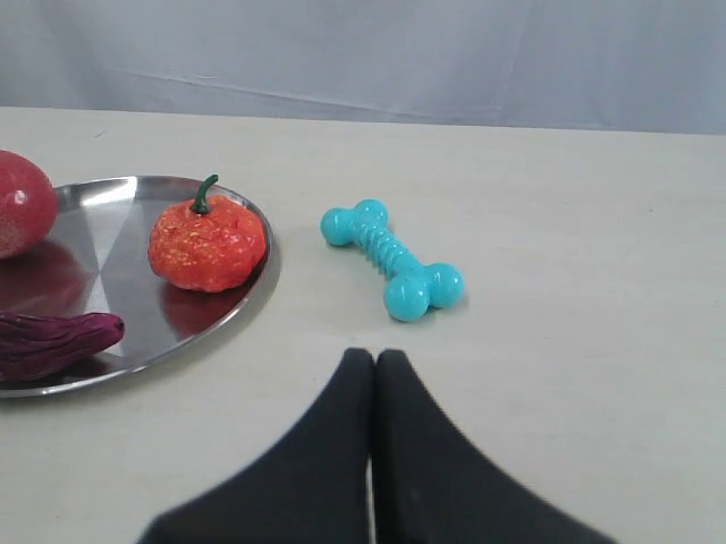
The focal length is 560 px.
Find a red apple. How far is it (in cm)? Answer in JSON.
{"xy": [28, 203], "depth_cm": 41.8}
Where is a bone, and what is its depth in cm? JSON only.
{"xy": [416, 288], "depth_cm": 37.6}
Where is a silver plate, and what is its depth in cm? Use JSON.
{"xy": [89, 266], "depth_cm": 43.4}
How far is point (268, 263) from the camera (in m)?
0.42
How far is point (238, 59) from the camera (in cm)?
105.6
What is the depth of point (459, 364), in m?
0.35
